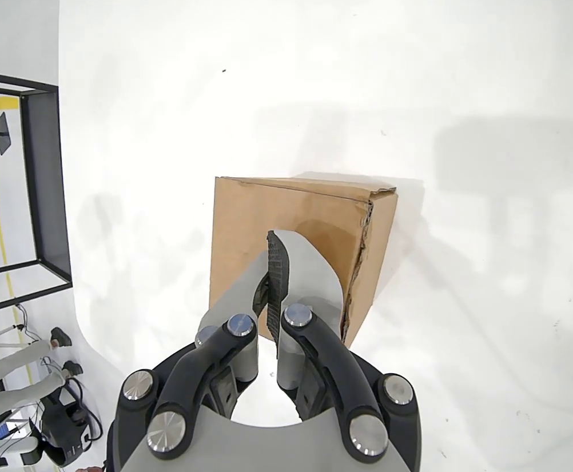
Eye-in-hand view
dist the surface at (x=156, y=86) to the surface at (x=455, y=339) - 323 millimeters
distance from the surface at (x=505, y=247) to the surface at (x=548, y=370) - 77 millimeters
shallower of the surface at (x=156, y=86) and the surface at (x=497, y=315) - The surface at (x=497, y=315)
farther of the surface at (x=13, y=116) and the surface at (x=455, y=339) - The surface at (x=13, y=116)
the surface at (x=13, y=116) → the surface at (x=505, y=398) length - 2873 millimeters
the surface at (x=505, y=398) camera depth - 161 millimeters
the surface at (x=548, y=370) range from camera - 147 millimeters
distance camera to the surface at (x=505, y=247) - 149 millimeters
